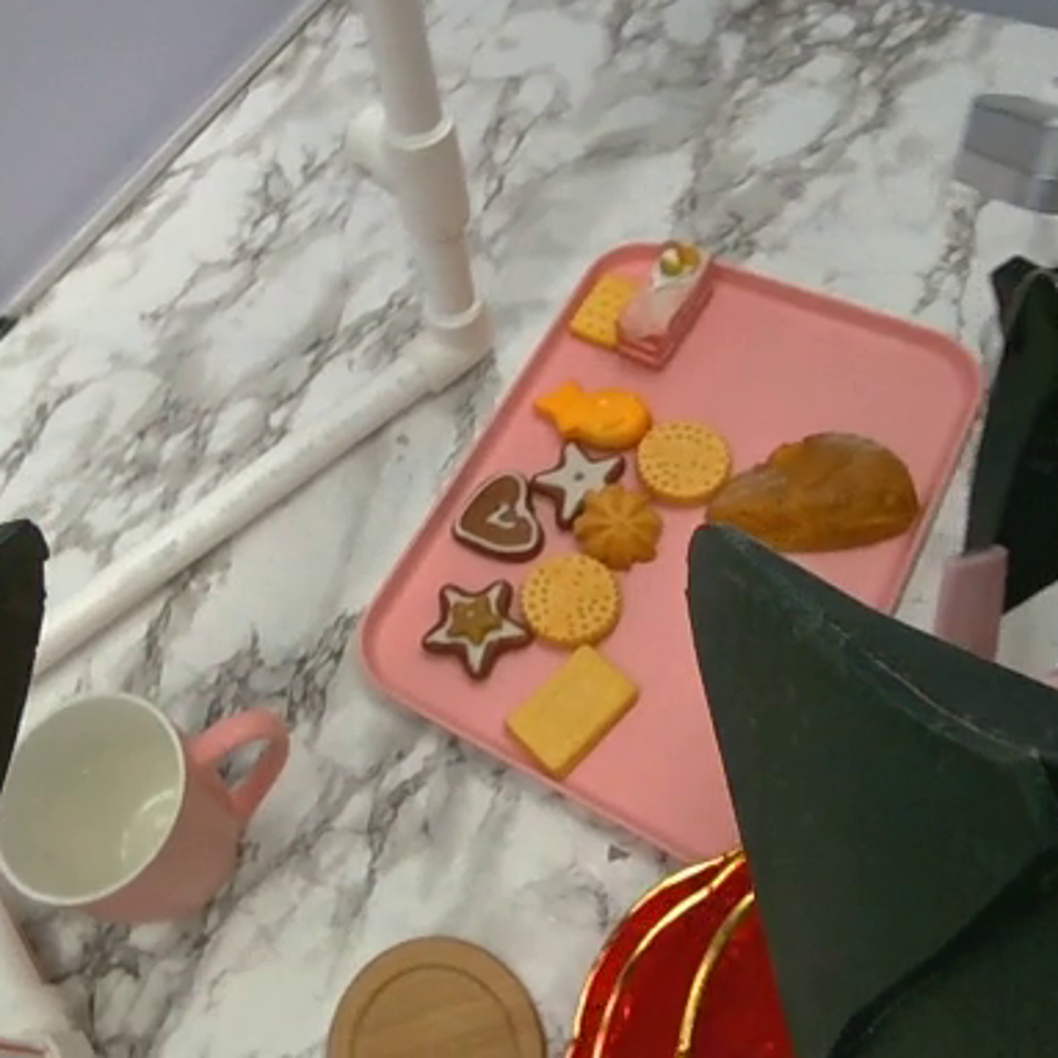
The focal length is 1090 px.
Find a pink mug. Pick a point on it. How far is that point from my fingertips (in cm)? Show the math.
Where the fingertips would meet: pixel (363, 548), depth ≈ 14.9 cm
Pink mug: pixel (117, 827), depth ≈ 49.2 cm
Forward = object depth − fingertip depth = 49.2 − 14.9 = 34.3 cm
Right of the fingertips ≈ -12.8 cm
Down from the fingertips ≈ 17.1 cm
Distance = √(forward² + right² + down²) = √(34.3² + (-12.8)² + 17.1²) = 40.4 cm
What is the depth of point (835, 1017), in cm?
9.9
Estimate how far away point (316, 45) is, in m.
0.829
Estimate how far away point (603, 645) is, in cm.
52.1
